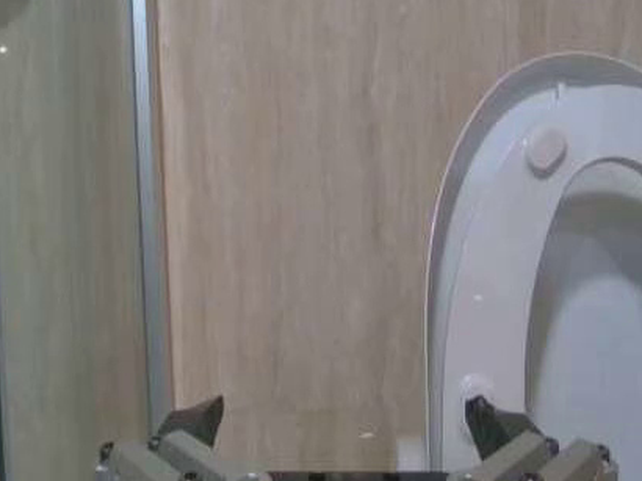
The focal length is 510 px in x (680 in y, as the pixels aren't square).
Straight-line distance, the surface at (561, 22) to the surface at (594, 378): 472 mm.
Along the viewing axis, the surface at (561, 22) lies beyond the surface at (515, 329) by 336 mm.
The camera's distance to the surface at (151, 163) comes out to 850 mm.
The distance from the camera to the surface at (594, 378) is 569 mm.
